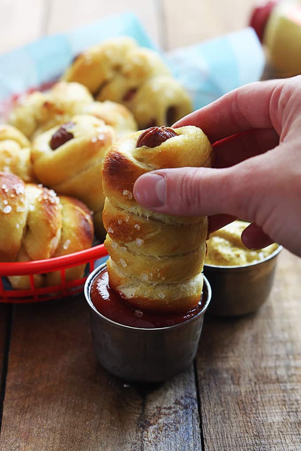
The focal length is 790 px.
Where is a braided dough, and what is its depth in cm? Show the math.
Pixel: (149, 235)
Opposite edges: (151, 130), (156, 310)
Size in the image = sqrt((156 - 151)^2 + (310 - 130)^2) = 180 px
Real size ≈ 9.1 cm
Depth = focal length * real size / size in the image = 790 * 9.1 / 180 = 39.9 cm
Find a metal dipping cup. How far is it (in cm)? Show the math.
Pixel: (144, 343)
Opposite edges: (92, 338), (197, 348)
Size in the image = sqrt((197 - 92)^2 + (348 - 338)^2) = 105 px
Real size ≈ 5.7 cm
Depth = focal length * real size / size in the image = 790 * 5.7 / 105 = 42.9 cm
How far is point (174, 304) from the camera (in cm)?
41.9
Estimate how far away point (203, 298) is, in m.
0.440
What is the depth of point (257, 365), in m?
0.465
